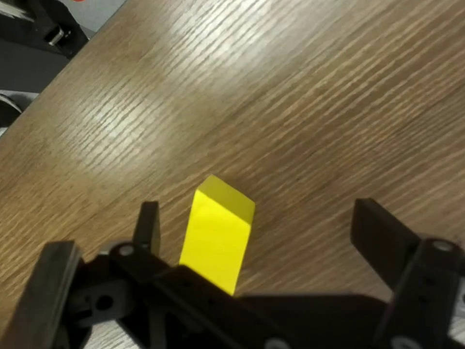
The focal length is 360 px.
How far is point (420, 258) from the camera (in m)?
0.11
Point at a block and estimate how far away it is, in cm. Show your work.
Location: (218, 235)
Edges: (187, 225), (248, 242)
Size in the image = sqrt((248 - 187)**2 + (242 - 225)**2) = 63 px
True size ~ 2.9 cm
Distance from the camera = focal length * true size / size in the image = 360 * 2.9 / 63 = 16.6 cm
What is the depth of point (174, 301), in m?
0.09
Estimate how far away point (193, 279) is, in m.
0.09
